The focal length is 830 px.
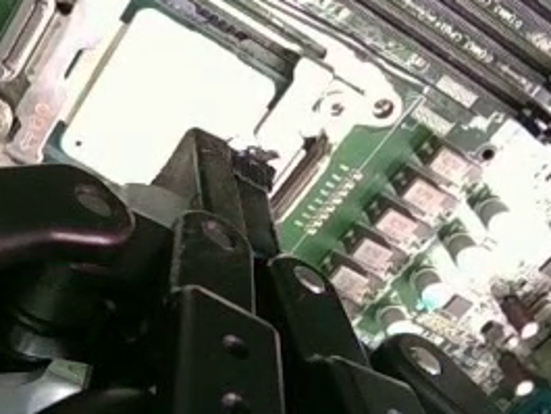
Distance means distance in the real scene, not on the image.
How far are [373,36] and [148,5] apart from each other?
54mm

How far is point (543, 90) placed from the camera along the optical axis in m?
0.212

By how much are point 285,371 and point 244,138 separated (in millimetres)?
101

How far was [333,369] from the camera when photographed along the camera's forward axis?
102 mm

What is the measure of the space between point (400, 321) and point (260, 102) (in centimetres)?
7.9

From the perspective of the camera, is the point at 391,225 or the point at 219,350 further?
the point at 391,225

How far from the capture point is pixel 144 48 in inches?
7.38

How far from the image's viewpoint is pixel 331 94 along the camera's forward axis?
20.1cm

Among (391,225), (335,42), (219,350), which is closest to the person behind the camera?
(219,350)

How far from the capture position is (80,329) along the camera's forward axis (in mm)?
107

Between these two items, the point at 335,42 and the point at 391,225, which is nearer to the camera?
the point at 335,42

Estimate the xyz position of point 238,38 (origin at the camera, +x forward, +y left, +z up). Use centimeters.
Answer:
(19.5, 0.9, 3.9)

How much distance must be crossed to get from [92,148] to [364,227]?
0.253 feet

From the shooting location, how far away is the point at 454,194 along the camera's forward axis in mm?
228

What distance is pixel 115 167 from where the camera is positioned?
200 millimetres

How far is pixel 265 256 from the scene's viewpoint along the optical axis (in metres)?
0.130

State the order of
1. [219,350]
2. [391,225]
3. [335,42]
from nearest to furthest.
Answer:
[219,350], [335,42], [391,225]

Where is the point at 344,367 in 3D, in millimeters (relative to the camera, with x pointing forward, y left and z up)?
(103, -8, -20)

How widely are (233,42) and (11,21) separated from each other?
0.170ft

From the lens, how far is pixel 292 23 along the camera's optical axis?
0.647 ft

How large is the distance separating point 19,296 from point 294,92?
4.32 inches

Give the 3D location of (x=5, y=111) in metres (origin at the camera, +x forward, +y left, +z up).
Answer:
(0.191, 0.065, 0.023)

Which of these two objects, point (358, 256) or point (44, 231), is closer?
point (44, 231)
